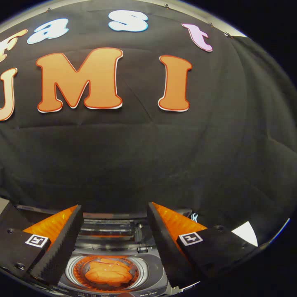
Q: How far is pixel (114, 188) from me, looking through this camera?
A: 27.7 in
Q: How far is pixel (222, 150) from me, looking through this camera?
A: 32.6 in
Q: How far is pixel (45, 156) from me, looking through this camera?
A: 20.2 in
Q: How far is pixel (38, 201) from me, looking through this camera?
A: 24.6 in
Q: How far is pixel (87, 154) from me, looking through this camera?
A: 22.6 in
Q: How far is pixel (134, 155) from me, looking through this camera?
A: 25.5 in
